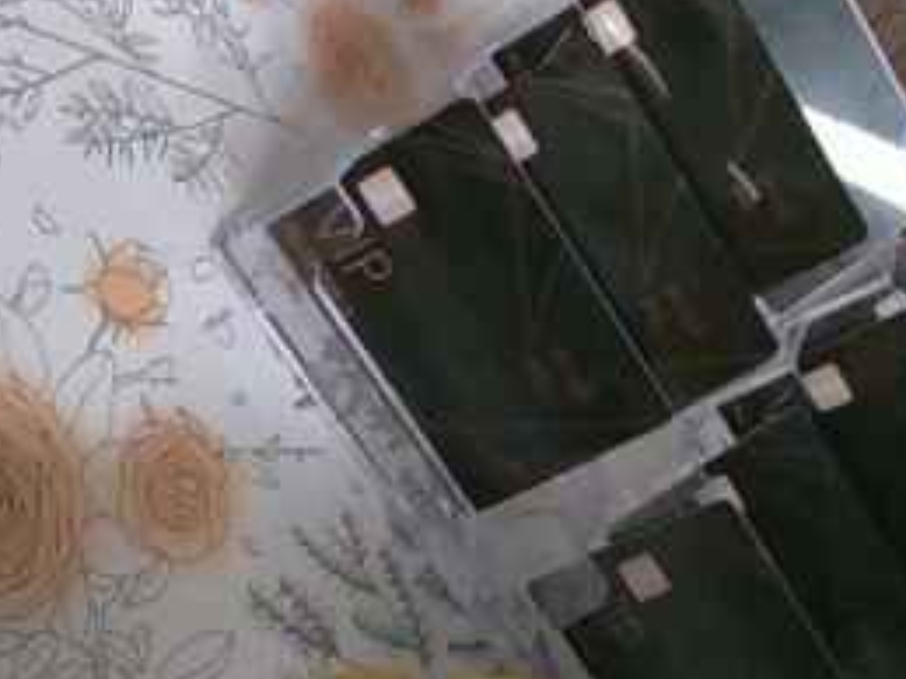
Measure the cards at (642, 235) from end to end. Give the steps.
Actual span ~ 8.8 cm
Edge pixels: (525, 44), (730, 378)
Apparent span = sqrt((730 - 525)**2 + (378 - 44)**2) = 392 px
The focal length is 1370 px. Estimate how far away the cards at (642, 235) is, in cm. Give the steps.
Distance = focal length * actual span / apparent span = 1370 * 8.8 / 392 = 30.8 cm
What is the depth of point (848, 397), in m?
0.330
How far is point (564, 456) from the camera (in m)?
0.304
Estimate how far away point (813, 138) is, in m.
0.309
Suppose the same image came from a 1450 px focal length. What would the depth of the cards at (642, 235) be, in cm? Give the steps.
Distance = focal length * actual span / apparent span = 1450 * 8.8 / 392 = 32.6 cm
